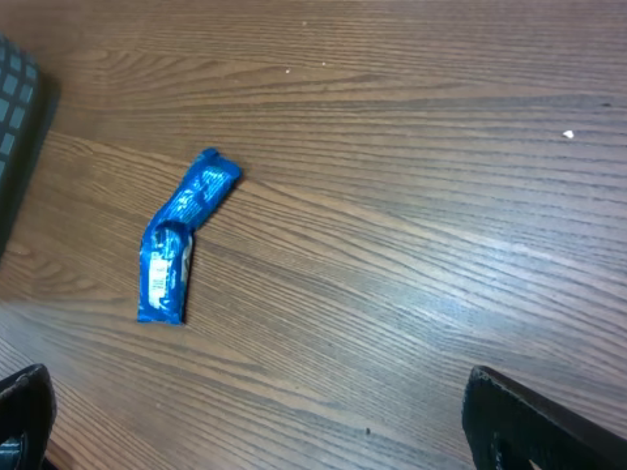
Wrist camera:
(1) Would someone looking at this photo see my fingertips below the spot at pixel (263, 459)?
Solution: No.
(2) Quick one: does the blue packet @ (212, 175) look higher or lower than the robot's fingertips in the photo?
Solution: In the photo, the blue packet @ (212, 175) appears higher than the robot's fingertips.
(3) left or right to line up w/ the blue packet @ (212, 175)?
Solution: I'm going with left.
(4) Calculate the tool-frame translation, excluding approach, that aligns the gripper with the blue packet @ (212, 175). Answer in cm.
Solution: Move 4.5 cm to the left and 5.0 cm down.
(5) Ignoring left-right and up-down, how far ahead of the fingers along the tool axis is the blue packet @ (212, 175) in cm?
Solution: 32.9 cm from the fingertips.
